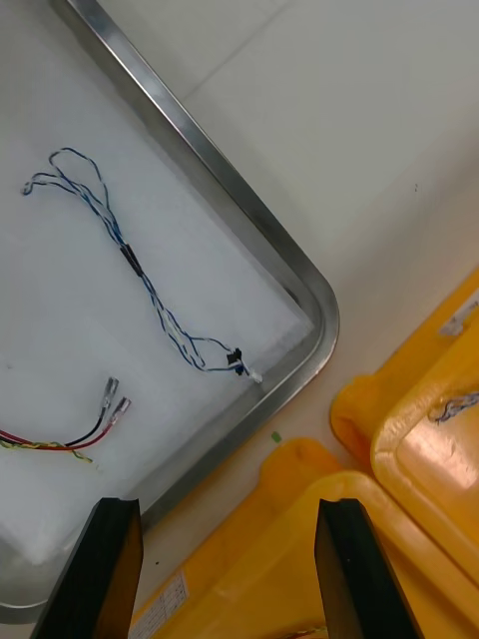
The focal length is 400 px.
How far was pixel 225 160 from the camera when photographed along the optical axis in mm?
208

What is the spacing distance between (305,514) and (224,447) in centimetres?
5.4

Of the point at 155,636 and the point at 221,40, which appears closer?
the point at 155,636

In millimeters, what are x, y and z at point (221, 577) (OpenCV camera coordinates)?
(-5, 124, 188)

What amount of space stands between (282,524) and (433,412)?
14.7 cm

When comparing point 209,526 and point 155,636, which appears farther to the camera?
point 209,526

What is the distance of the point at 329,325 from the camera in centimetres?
22.5

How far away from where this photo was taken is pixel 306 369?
22.3cm

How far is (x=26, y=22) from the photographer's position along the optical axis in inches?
8.27

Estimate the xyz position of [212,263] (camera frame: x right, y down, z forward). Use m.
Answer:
(-0.011, -0.034, 0.237)

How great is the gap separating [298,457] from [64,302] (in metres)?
0.17

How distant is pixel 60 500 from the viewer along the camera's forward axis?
231 mm

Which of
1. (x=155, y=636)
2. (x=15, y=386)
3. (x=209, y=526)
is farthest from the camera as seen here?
(x=209, y=526)

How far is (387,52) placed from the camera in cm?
25.2

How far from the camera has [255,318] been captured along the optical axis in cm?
24.3

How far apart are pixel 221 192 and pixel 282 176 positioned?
52 millimetres

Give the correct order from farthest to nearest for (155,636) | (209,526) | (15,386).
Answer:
(209,526)
(15,386)
(155,636)

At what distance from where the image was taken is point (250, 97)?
0.24 m

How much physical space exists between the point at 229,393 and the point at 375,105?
0.21 meters

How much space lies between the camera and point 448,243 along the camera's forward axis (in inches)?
10.64

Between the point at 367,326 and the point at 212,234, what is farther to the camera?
the point at 367,326

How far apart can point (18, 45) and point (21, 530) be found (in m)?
0.27

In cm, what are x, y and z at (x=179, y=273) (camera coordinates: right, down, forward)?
(-3.1, -2.7, 23.4)
